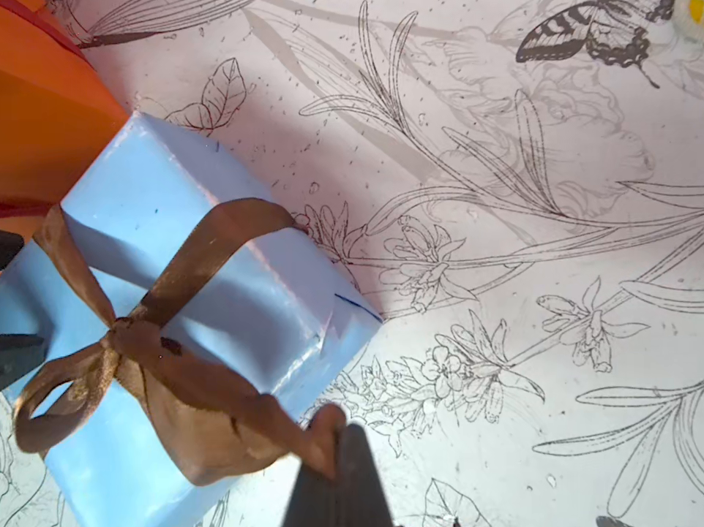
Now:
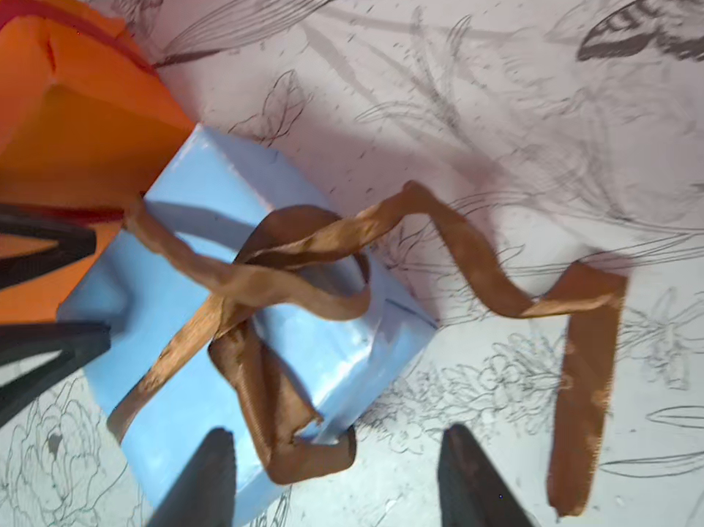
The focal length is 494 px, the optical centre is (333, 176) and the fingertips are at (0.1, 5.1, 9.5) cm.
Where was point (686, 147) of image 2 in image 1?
[612, 146]
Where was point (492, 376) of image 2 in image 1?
[433, 366]
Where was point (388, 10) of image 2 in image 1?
[335, 2]
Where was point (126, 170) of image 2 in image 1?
[49, 158]
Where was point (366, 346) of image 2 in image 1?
[317, 341]
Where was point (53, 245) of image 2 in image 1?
out of view
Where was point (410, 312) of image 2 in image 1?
[356, 306]
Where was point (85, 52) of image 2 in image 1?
[0, 25]
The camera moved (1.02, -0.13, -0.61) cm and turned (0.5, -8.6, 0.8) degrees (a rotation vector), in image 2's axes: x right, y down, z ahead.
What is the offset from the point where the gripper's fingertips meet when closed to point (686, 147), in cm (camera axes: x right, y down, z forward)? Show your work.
In image 1: (612, 146)
Lens distortion: small
With the camera's turn undone = (612, 146) rotated by (-0.5, 8.6, -0.8) degrees = (719, 143)
Disparity in x = 719 - 686 = 33 px
Pixels from centre = 719 - 333 = 386 px
Depth = (focal length * move right - pixels from centre * move ahead) / disparity = (494 * 1.02 - 386 * (-0.61)) / 33 = (503.88 - (-235.46)) / 33 = 739.34 / 33 = 22.4 cm
Right of the camera = (x - centre x) * depth / focal length = (686 - 333) * 22.4 / 494 = 16.0 cm
Down from the camera = (y - centre y) * depth / focal length = (147 - 176) * 22.4 / 494 = -1.3 cm
From the fingertips = (right, down, depth) - fingertips = (16.0, -1.3, 22.4) - (0.1, 5.1, 9.5) = (15.9, -6.4, 12.9) cm
Is that point where the fingertips would close? no
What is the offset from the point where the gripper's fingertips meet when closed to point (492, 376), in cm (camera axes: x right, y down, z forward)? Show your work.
In image 1: (433, 366)
Lens distortion: small
With the camera's turn undone = (433, 366) rotated by (-0.5, 8.6, -0.8) degrees = (517, 377)
Disparity in x = 517 - 492 = 25 px
Pixels from centre = 517 - 333 = 184 px
Depth = (focal length * move right - pixels from centre * move ahead) / disparity = (494 * 1.02 - 184 * (-0.61)) / 25 = (503.88 - (-112.24)) / 25 = 616.12 / 25 = 24.6 cm
Right of the camera ≈ 7.9 cm
Down from the camera ≈ 9.3 cm
From the fingertips = (right, down, depth) - fingertips = (7.9, 9.3, 24.6) - (0.1, 5.1, 9.5) = (7.8, 4.2, 15.1) cm
Is that point where the fingertips would close? no
